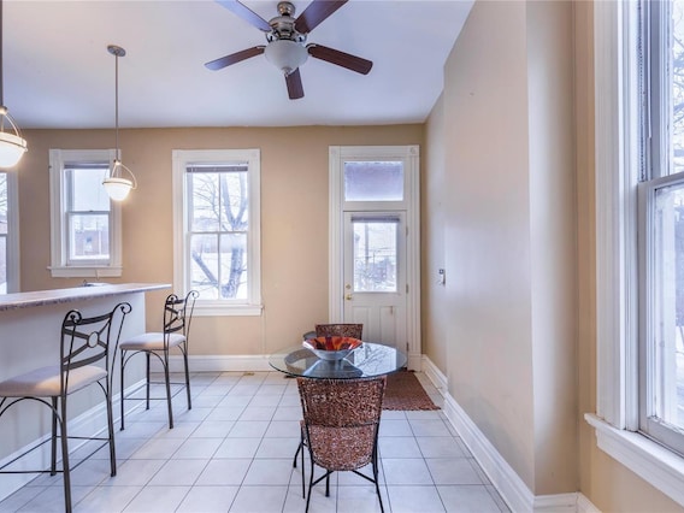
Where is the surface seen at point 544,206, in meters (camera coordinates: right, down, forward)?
(0.96, -0.24, 1.51)

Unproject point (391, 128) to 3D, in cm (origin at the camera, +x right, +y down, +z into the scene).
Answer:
(61, -155, 386)

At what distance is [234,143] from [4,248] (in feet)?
9.86

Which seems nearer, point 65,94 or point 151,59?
point 151,59

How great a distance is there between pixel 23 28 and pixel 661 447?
4276mm

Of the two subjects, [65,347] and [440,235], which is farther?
[440,235]

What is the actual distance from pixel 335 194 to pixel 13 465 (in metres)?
3.32

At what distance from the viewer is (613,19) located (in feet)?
4.27

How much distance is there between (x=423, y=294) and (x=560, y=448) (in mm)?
2352

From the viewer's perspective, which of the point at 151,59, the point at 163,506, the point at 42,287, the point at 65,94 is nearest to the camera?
the point at 163,506

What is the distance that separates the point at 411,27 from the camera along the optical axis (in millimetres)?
2292

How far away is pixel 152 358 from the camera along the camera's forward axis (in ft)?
12.5

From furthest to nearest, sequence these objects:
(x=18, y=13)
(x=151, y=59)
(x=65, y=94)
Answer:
(x=65, y=94)
(x=151, y=59)
(x=18, y=13)

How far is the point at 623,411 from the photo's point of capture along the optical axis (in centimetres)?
129

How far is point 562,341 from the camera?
4.93ft

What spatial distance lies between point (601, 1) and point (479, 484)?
2.46 meters

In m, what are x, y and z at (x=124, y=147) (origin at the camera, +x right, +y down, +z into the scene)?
(-2.64, -1.33, 3.92)

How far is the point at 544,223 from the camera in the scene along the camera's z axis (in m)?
1.51

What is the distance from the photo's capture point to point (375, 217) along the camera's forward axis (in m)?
3.84

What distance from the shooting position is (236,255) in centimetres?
393

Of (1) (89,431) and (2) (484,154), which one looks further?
(1) (89,431)

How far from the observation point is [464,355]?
2.29 m

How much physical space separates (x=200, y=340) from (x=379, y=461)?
105 inches
